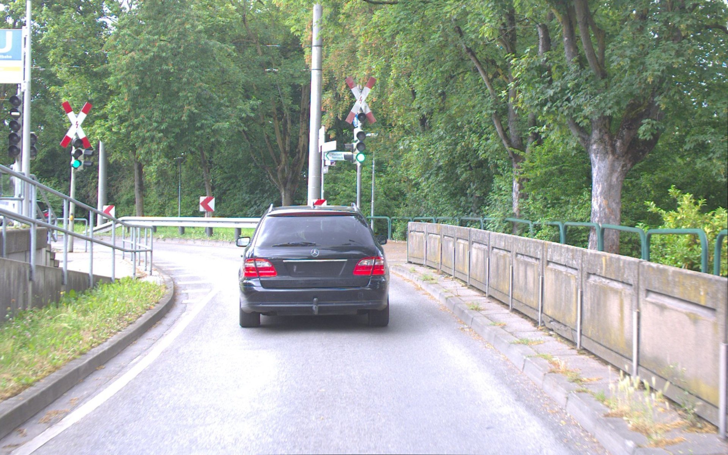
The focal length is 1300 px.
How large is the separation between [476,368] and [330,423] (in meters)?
3.09

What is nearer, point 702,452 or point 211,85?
point 702,452

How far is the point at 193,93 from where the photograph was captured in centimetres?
4723

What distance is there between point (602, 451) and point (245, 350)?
5814mm

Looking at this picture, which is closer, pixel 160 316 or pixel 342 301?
pixel 342 301

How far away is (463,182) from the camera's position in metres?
37.3

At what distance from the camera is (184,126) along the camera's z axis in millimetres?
47438

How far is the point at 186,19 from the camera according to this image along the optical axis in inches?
1847

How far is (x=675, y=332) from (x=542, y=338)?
4237 mm

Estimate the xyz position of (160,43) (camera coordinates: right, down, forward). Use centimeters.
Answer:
(-728, -646, 4702)

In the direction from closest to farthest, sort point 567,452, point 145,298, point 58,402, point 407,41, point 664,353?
point 567,452 → point 664,353 → point 58,402 → point 145,298 → point 407,41

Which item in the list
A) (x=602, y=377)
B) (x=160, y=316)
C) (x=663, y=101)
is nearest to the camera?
(x=602, y=377)

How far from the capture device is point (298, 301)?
14.2 meters

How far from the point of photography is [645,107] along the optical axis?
939 inches

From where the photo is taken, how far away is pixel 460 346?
1345 cm

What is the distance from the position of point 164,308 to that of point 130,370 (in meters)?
5.09

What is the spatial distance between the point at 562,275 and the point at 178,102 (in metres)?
35.9

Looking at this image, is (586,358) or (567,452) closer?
(567,452)

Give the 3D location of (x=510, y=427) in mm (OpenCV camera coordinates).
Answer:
(1015, 1388, 8867)

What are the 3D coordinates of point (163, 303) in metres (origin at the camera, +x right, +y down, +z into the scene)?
(-2.61, 1.05, 17.14)

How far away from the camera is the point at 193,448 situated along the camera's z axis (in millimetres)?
8079

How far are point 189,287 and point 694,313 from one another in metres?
15.3

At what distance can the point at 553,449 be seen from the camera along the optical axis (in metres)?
7.97
